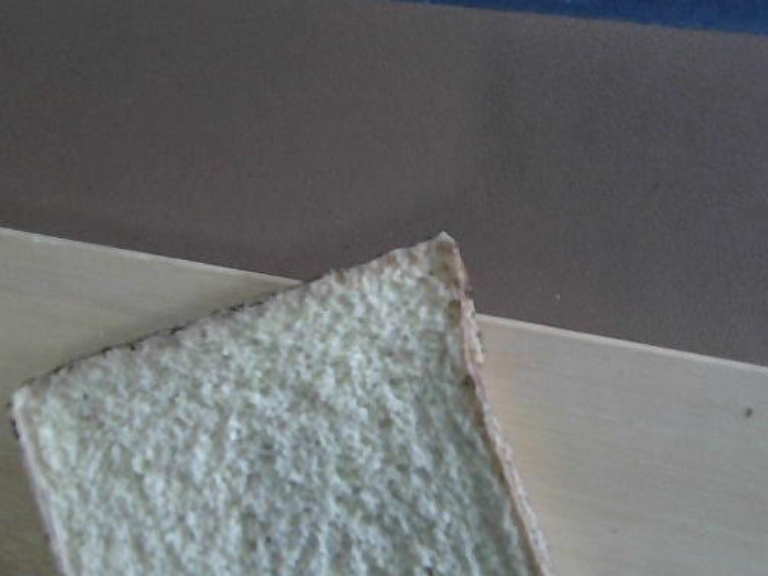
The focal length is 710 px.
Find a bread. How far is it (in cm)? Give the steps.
Position in the image: (286, 422)
Opposite edges: (65, 575), (504, 445)
Size in pixels = sqrt((504 - 65)**2 + (575 - 445)**2) = 458 px
Physical size ~ 10.2 cm
Depth = focal length * physical size / size in pixels = 710 * 10.2 / 458 = 15.8 cm
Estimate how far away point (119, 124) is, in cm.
19.6
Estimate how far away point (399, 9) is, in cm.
18.6
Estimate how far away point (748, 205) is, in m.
0.168
